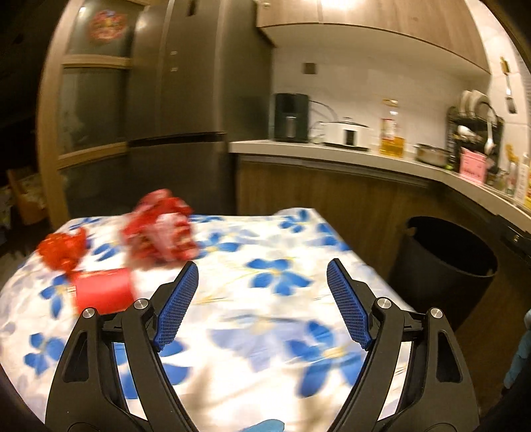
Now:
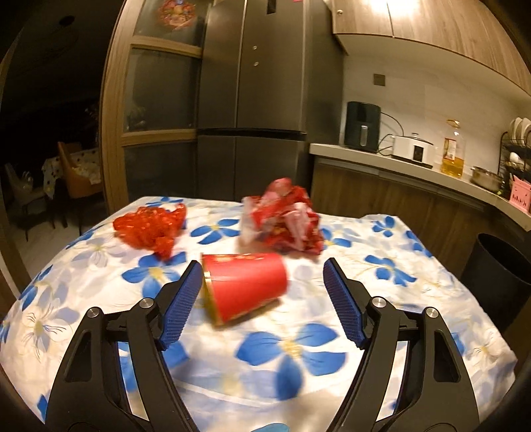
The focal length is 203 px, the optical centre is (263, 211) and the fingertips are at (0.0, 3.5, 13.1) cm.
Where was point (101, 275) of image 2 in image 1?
[28, 296]
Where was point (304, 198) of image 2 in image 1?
[178, 208]
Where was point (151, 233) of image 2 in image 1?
[58, 256]
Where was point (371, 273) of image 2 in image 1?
[246, 281]
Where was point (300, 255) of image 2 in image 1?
[175, 265]
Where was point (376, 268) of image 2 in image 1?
[255, 274]
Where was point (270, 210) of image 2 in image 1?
[136, 226]
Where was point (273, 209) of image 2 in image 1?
[137, 224]
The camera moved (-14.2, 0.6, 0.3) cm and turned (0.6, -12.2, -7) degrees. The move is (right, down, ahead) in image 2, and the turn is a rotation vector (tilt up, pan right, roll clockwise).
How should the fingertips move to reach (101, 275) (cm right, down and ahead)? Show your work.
Match in image 1: (28, 296)
Lens distortion: too large to triangulate
Depth ≈ 20.0 cm
Right of the camera ≈ -22.0 cm
Down from the camera ≈ 8.8 cm
From the fingertips = (right, down, depth) − fingertips = (-22.0, 8.8, 20.0) − (0.0, 3.5, 13.1) = (-22.0, 5.3, 6.9) cm
Is that point where the fingertips would close? no
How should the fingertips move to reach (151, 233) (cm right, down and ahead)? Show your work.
Match in image 1: (58, 256)
Lens distortion: too large to triangulate
Depth ≈ 27.0 cm
Right of the camera ≈ -16.7 cm
Down from the camera ≈ 3.3 cm
From the fingertips = (right, down, depth) − fingertips = (-16.7, 3.3, 27.0) − (0.0, 3.5, 13.1) = (-16.7, -0.2, 13.9) cm
Is that point where the fingertips would close? no
